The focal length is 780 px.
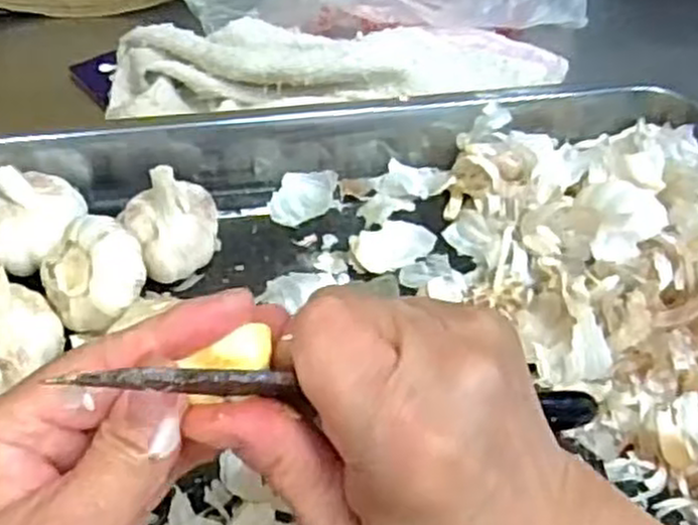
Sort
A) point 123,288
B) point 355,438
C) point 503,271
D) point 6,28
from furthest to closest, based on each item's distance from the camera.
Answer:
point 6,28 > point 503,271 > point 123,288 > point 355,438

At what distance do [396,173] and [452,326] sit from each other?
28.0cm

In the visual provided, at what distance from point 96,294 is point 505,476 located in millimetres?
243

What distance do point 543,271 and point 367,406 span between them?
27.3cm

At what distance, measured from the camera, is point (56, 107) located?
2.312 ft

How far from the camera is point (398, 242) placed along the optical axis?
1.519 feet

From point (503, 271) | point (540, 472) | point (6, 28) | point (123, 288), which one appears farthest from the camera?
point (6, 28)

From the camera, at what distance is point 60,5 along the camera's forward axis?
2.009 ft

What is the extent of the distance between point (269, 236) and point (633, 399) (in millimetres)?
213

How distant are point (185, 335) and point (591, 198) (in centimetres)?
32.5

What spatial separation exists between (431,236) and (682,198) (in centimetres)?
14.7

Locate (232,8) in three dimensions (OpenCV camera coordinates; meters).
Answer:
(-0.091, -0.197, 0.587)

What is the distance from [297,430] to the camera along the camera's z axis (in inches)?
8.22

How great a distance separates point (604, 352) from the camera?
1.329 feet

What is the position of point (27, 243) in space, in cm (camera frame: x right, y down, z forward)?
(-17.2, -1.0, 40.5)

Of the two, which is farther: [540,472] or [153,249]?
[153,249]

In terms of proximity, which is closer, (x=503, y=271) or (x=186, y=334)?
(x=186, y=334)

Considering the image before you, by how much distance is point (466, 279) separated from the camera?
45.0 cm

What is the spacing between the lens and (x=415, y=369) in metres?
0.200

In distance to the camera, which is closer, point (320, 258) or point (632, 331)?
point (632, 331)

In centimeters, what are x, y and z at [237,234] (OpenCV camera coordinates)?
(-6.7, -1.7, 45.9)

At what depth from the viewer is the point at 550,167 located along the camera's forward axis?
484mm

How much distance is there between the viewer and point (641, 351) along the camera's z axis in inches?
16.24
